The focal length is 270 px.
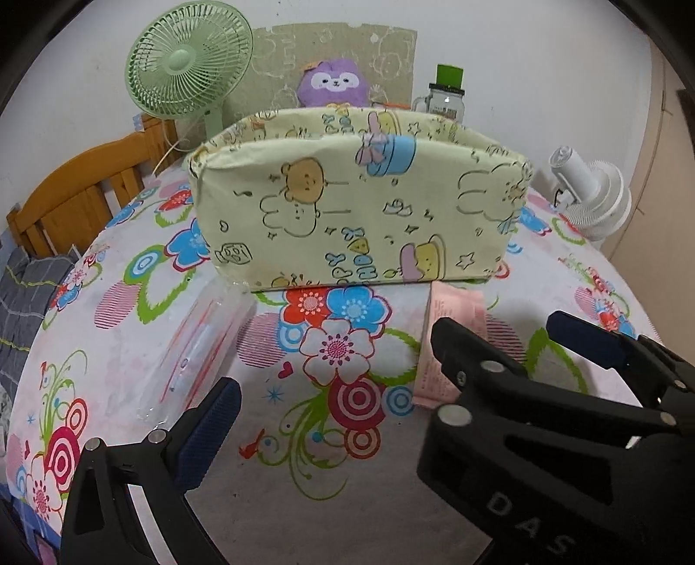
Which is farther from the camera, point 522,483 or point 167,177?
point 167,177

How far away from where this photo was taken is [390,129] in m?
0.219

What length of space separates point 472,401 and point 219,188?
0.430 ft

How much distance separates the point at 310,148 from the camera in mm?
103

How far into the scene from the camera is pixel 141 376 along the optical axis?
126 millimetres

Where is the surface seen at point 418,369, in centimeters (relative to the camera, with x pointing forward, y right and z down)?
(13.3, 3.5, 3.4)

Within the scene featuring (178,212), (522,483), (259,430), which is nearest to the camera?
(522,483)

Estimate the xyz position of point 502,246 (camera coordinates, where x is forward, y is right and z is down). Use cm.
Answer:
(15.9, 10.4, -3.9)

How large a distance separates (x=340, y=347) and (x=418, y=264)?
0.071 metres

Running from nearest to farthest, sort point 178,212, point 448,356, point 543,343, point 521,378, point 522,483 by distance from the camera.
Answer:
1. point 522,483
2. point 521,378
3. point 448,356
4. point 543,343
5. point 178,212

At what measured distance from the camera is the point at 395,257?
0.516 feet

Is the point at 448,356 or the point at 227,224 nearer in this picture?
the point at 448,356

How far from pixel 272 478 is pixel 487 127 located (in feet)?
2.608

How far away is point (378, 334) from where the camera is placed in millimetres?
155

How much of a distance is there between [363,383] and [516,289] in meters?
0.144

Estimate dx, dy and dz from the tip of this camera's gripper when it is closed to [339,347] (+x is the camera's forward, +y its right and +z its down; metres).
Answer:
(0.017, -0.006, -0.011)

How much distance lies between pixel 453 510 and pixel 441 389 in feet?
0.205

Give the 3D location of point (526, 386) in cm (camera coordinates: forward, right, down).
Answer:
(5.7, 4.6, 2.2)

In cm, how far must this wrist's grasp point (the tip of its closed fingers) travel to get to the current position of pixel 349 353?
1.6

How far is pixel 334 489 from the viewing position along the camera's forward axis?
98mm

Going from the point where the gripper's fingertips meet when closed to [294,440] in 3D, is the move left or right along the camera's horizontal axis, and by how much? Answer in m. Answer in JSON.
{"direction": "left", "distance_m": 0.026}

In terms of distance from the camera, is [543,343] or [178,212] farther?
[178,212]

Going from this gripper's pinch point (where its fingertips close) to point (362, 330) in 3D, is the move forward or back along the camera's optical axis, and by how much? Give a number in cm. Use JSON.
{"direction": "forward", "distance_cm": 2.6}

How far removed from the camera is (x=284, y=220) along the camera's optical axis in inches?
5.11

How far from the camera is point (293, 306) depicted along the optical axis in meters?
0.167

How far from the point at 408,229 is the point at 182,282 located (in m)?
0.172

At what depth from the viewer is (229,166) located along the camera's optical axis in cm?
10.0
